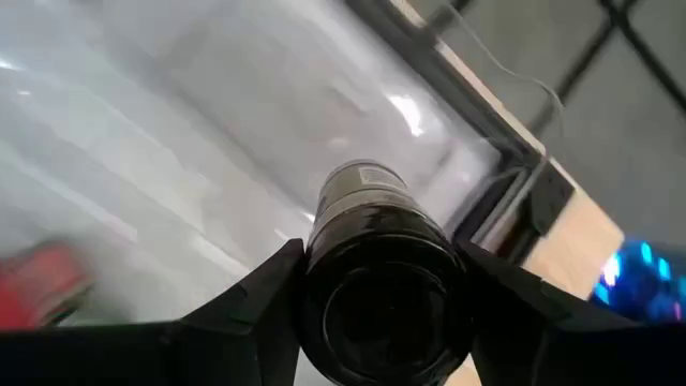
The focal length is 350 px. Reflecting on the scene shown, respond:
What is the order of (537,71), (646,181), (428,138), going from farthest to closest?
(646,181) > (537,71) > (428,138)

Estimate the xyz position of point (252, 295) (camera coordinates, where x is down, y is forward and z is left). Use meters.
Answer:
(0.020, 0.069, 0.019)

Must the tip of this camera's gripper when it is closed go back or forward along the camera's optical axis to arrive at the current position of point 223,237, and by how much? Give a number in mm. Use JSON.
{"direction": "forward", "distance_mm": 173}

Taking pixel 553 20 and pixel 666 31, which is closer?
pixel 553 20

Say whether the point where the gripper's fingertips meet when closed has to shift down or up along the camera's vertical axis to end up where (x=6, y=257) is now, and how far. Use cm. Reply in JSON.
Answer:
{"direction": "down", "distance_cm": 2.6}

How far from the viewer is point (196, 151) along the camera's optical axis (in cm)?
27.5

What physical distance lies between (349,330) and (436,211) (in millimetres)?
266

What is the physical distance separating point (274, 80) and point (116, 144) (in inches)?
5.13

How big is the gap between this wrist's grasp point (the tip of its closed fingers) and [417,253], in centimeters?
3.2

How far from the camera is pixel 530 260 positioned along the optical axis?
35.4cm

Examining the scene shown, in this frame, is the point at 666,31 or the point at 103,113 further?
the point at 666,31

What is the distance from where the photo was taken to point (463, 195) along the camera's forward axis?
1.109ft

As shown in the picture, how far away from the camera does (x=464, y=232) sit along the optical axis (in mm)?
335

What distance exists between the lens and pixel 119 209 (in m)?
0.261

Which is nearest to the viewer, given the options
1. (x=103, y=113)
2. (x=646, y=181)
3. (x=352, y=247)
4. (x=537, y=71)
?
(x=352, y=247)

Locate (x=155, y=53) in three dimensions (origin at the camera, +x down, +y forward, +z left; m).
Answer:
(-0.108, 0.264, 0.147)

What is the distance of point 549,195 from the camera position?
0.345 m

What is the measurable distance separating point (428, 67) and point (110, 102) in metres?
0.263

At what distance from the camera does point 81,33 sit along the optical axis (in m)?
0.251

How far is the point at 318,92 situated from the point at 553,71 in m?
1.525

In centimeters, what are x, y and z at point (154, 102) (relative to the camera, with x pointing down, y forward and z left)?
(-7.1, 26.5, 14.8)

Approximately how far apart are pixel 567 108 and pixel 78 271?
1.734 metres

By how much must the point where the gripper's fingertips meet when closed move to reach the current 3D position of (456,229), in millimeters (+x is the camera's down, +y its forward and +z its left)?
(16, 228, -95)

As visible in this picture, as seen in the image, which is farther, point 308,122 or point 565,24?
point 565,24

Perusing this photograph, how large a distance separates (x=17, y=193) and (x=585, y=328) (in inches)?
13.05

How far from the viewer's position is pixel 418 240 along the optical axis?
79 mm

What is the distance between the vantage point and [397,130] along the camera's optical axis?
318 mm
